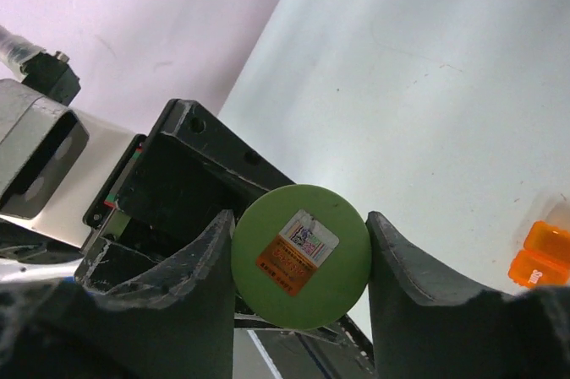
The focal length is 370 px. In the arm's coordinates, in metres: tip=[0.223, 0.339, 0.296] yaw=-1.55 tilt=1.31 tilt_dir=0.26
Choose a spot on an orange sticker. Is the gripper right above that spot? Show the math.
Orange sticker: pixel (282, 262)
Going straight down, the gripper lands at: (497, 268)
Error right in the picture ≈ 0.011 m (measured in the arm's xy plane; from this camera angle, the point appears left of the landing spot)
Error up in the picture ≈ -0.020 m
Picture right, in the arm's axes = (cos(yaw), sin(yaw)) = (cos(-1.55), sin(-1.55)) = (0.021, -1.000)
Picture up, in the arm's axes = (-sin(yaw), cos(yaw)) = (1.000, 0.021)
Move = error right * picture right + error up * picture up = 0.011 * (0.021, -1.000) + (-0.020) * (1.000, 0.021) = (-0.020, -0.011) m
New position = tip + move = (0.223, 0.339) + (-0.020, -0.011) = (0.203, 0.328) m
Distance to move = sqrt((-0.020)^2 + (-0.011)^2) = 0.023 m
Lined up (within 0.02 m)? 0.023 >= 0.02, so no
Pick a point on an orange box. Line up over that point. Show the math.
Orange box: pixel (550, 241)
Going straight down, the gripper lands at: (497, 268)
Error right in the picture ≈ 0.049 m
Error up in the picture ≈ 0.017 m
Picture right, in the arm's axes = (cos(yaw), sin(yaw)) = (cos(-1.55), sin(-1.55)) = (0.021, -1.000)
Picture up, in the arm's axes = (-sin(yaw), cos(yaw)) = (1.000, 0.021)
Move = error right * picture right + error up * picture up = 0.049 * (0.021, -1.000) + 0.017 * (1.000, 0.021) = (0.018, -0.049) m
New position = tip + move = (0.223, 0.339) + (0.018, -0.049) = (0.241, 0.290) m
Distance to move = sqrt(0.018^2 + (-0.049)^2) = 0.052 m
Lined up before moving (within 0.02 m)? 0.052 >= 0.02, so no
